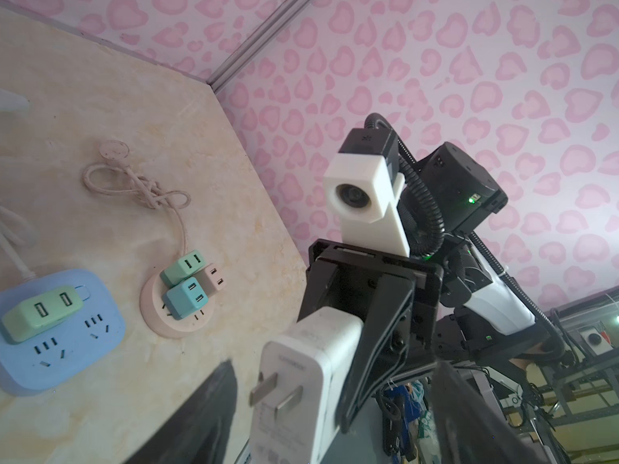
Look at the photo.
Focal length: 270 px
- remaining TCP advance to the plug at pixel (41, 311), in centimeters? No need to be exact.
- 12 centimeters forward.
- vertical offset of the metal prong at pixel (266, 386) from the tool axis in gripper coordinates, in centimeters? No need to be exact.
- It's 2 centimeters down.
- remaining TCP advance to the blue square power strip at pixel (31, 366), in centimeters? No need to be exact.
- 11 centimeters forward.
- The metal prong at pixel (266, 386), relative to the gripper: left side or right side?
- I'm going with left.
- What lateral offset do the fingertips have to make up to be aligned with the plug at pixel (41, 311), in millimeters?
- About 252 millimeters left.
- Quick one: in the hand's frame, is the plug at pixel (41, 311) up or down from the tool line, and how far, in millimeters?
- Move 82 millimeters down.
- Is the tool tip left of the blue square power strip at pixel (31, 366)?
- no
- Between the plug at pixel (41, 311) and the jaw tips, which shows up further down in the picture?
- The jaw tips are further down in the picture.
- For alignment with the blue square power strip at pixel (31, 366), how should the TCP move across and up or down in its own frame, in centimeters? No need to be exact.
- Move 27 centimeters left and 13 centimeters down.
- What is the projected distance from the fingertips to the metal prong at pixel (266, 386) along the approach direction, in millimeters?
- Approximately 12 millimeters.
